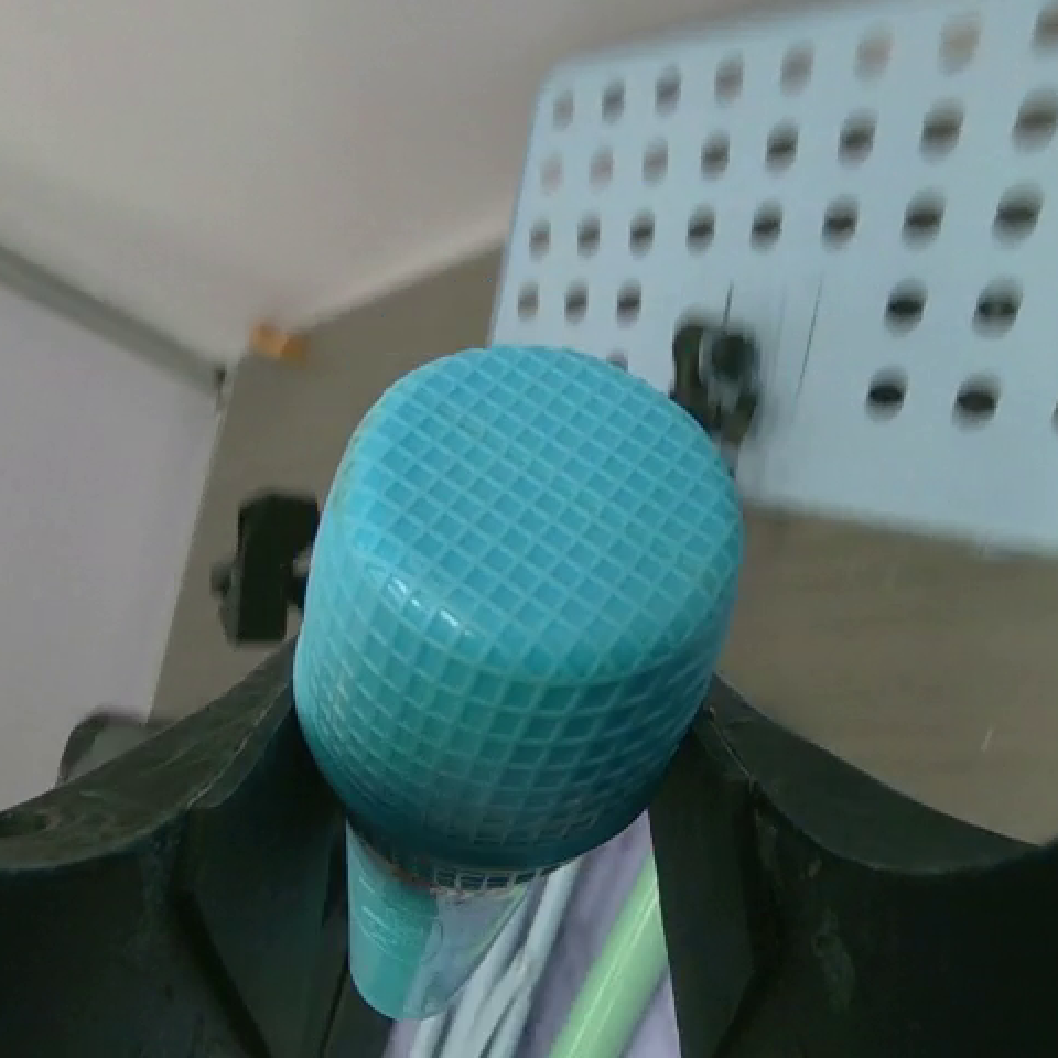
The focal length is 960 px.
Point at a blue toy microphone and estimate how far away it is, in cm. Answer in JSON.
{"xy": [525, 563], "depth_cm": 8.5}
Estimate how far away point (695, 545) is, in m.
0.088
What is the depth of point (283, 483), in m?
0.882
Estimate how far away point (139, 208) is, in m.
0.838
